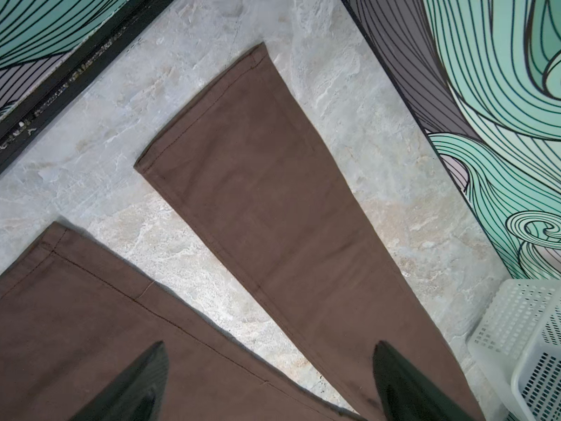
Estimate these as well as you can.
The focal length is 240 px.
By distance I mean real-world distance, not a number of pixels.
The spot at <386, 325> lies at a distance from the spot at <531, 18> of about 18 inches.
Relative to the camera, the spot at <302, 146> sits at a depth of 14 inches.
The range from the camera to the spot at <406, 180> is 17 inches.
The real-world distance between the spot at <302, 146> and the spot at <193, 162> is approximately 6 inches.
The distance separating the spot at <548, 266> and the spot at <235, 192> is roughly 28 inches.
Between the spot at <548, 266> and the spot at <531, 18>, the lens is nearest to the spot at <531, 18>.
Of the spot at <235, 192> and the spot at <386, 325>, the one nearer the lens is the spot at <235, 192>.
